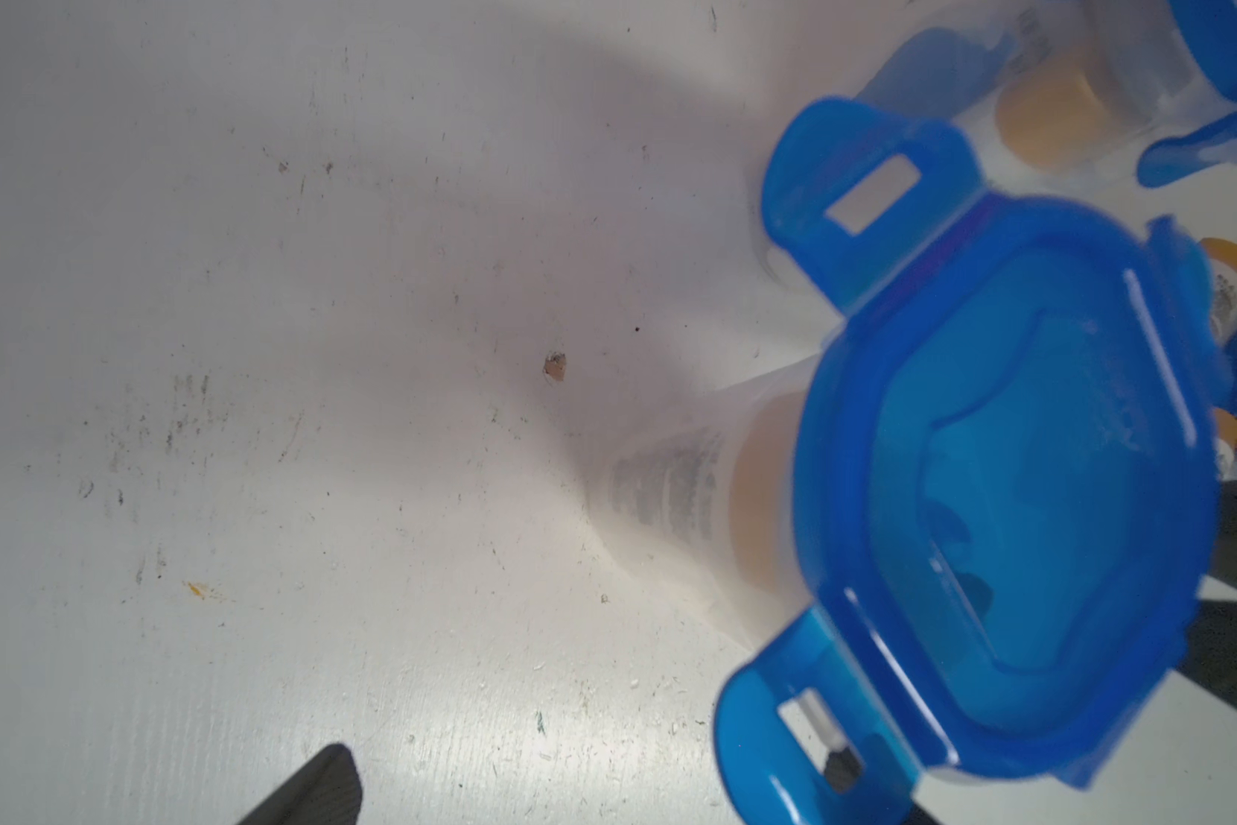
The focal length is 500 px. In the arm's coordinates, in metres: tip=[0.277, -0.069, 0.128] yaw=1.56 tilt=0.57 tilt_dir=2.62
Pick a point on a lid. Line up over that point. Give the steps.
Lid: at (1075, 414)
Going straight down, the gripper lands at: (486, 616)
Gap right in the image ≈ 0.080 m
Gap up in the image ≈ 0.061 m
Image right, in the arm's axes = (cos(yaw), sin(yaw)) = (cos(1.56), sin(1.56)) = (0.011, 1.000)
Image up, in the arm's axes = (-sin(yaw), cos(yaw)) = (-1.000, 0.011)
Move = gap right × image right + gap up × image up = 0.080 × (0.011, 1.000) + 0.061 × (-1.000, 0.011) = (-0.060, 0.081) m
Target = tip + move = (0.277, -0.069) + (-0.060, 0.081) = (0.217, 0.012) m
Distance to move = √((-0.060)² + 0.081²) = 0.101 m
Lined up before the move (within 0.02 m)? 0.101 ≥ 0.02, so no
